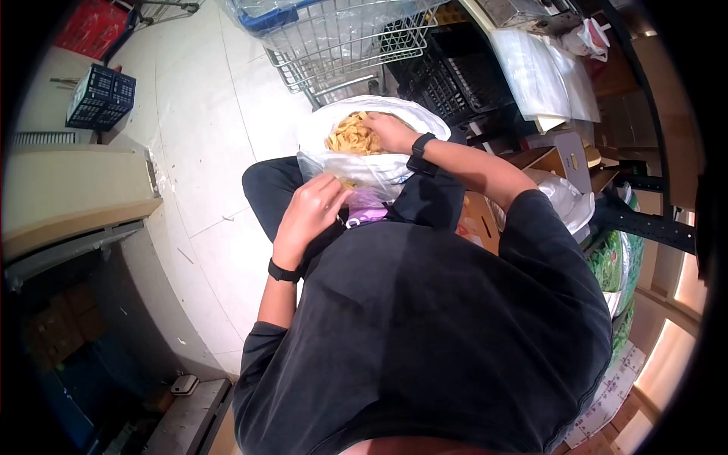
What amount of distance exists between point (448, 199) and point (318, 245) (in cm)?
34.8

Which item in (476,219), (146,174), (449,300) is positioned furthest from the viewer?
(146,174)

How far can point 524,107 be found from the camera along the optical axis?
34.2 centimetres

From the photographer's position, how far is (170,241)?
3.560 feet

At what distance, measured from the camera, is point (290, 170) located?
65.6cm

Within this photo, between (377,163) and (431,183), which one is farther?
(431,183)

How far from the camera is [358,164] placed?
0.524 metres

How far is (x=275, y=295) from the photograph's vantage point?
0.389 metres

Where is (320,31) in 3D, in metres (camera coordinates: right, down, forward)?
(-0.065, -0.350, 0.302)

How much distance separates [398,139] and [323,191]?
0.743ft

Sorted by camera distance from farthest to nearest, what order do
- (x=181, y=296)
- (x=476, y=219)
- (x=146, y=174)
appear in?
(x=181, y=296)
(x=146, y=174)
(x=476, y=219)

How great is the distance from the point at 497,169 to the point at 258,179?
55.4 centimetres

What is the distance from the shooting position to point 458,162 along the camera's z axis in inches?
14.59

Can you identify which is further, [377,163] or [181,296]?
[181,296]

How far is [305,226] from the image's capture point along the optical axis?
361 mm

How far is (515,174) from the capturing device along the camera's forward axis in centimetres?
29.0

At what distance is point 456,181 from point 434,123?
17.0 cm

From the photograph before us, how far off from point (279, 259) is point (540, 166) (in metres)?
1.000

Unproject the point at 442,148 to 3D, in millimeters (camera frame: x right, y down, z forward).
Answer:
(156, -145, 389)

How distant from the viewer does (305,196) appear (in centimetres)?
34.8

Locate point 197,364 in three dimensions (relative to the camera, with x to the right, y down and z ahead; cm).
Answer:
(-121.0, 103.4, 123.0)

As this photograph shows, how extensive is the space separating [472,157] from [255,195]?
529mm

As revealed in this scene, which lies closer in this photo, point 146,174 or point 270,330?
point 270,330
